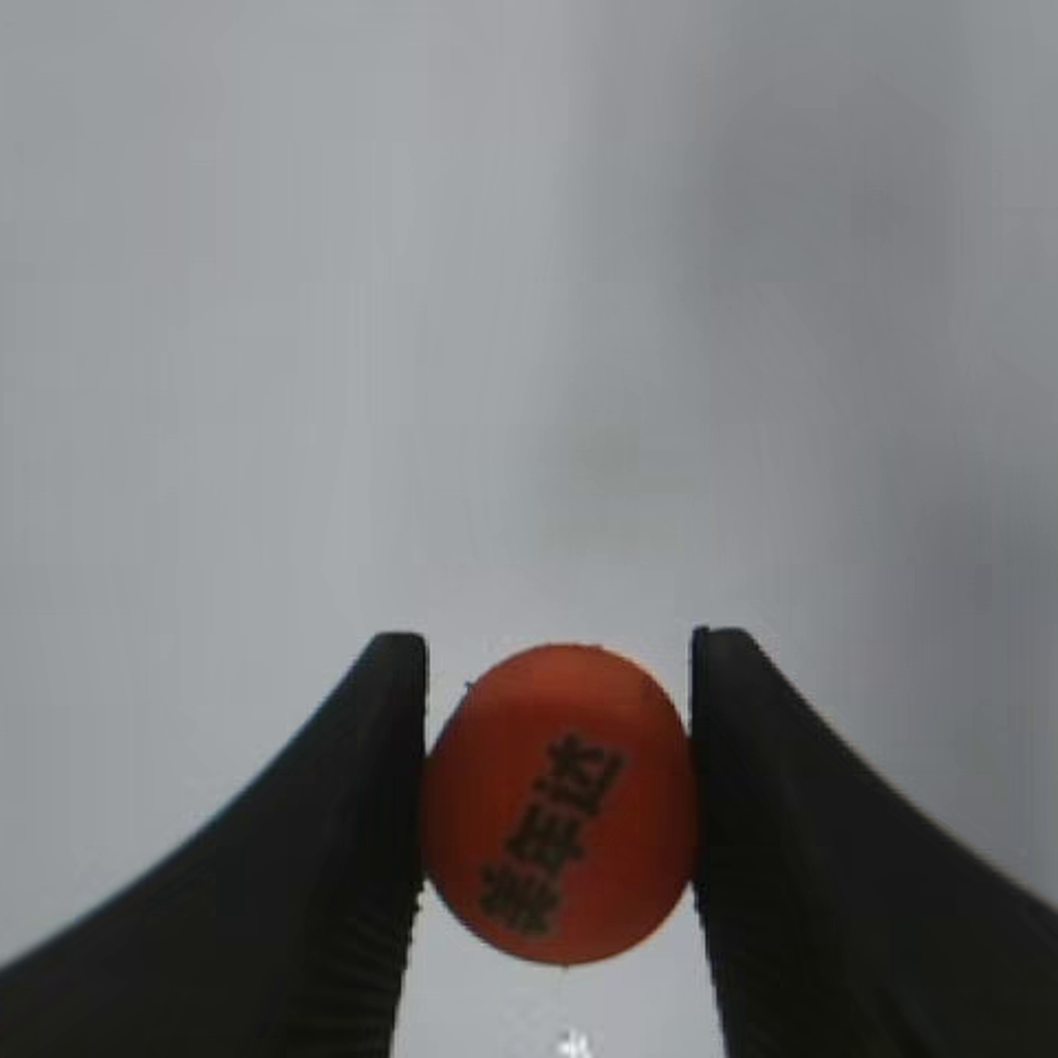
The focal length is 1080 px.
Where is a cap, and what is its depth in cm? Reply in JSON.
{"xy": [558, 803], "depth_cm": 10.6}
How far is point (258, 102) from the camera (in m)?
0.246
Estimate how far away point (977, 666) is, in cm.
22.9
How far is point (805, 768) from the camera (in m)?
0.088
